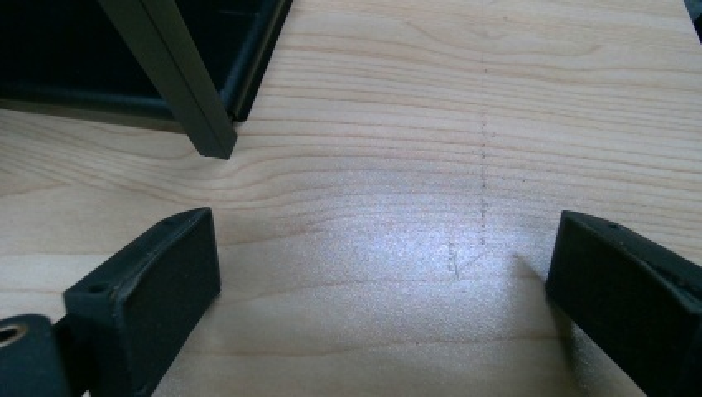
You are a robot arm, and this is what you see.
The distance from the camera to the spot at pixel <548, 78> minus the distance to the spot at pixel <277, 308> comes out to 45 mm.
The distance from the camera to the spot at pixel <386, 179> minus the distance to the spot at pixel <591, 219> comes out to 57 mm.
The spot at pixel <484, 139> has a depth from the camera of 151 mm.
Seen from the camera, the spot at pixel <105, 133> lies at a depth of 152 mm.
Relative to the camera, the spot at pixel <179, 196> sits at a depth of 137 mm.
